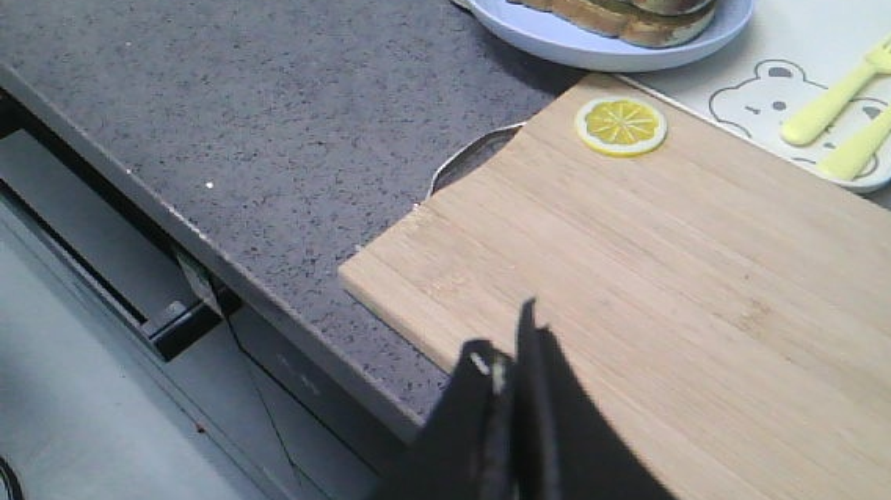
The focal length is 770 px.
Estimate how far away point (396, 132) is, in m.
0.521
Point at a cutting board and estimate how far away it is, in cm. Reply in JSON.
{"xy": [789, 347], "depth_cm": 38.1}
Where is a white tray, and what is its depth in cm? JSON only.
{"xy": [827, 5], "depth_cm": 62.1}
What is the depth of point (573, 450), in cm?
8.1
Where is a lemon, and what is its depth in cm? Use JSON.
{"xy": [618, 124], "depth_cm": 49.5}
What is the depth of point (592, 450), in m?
0.081
